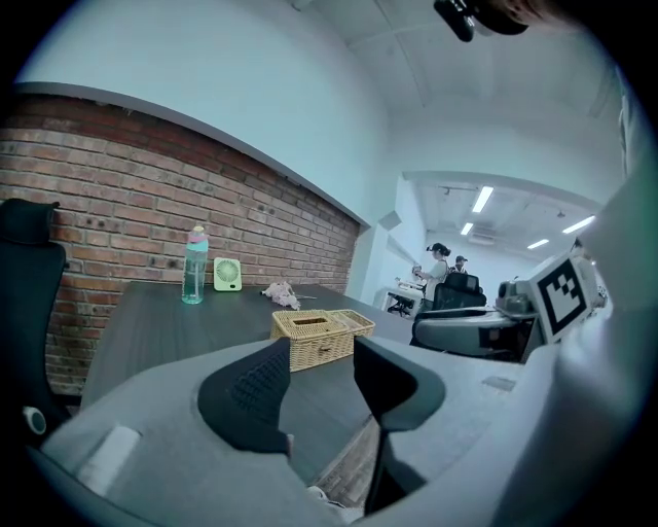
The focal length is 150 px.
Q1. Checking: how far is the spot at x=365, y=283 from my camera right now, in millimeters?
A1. 1628 millimeters

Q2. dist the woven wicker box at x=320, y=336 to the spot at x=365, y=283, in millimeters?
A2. 1359 millimeters

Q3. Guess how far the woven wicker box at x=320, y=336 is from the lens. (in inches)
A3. 13.3 inches

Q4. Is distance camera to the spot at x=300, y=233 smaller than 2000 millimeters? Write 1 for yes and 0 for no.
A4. 1

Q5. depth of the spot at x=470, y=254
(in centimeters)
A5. 437.9 centimeters

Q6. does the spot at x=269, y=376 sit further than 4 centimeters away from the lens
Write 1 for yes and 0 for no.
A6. 1

